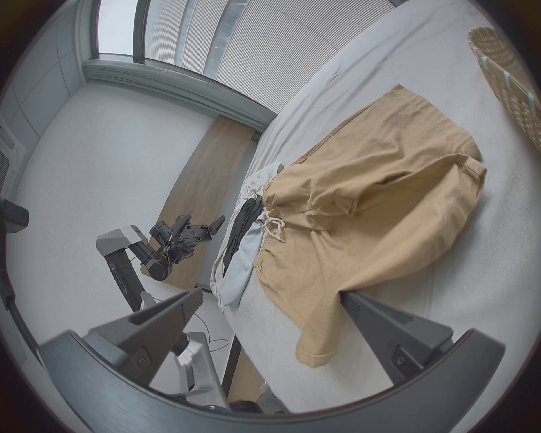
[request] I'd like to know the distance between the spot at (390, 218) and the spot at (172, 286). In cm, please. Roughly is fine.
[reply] 119 cm
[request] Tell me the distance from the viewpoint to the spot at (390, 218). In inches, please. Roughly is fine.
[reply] 6 in
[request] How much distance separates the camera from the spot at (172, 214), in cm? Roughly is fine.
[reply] 89 cm
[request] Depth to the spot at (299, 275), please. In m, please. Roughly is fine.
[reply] 0.26 m
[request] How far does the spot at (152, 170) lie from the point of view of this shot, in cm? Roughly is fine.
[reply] 92 cm
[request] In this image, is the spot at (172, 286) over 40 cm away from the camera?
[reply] Yes
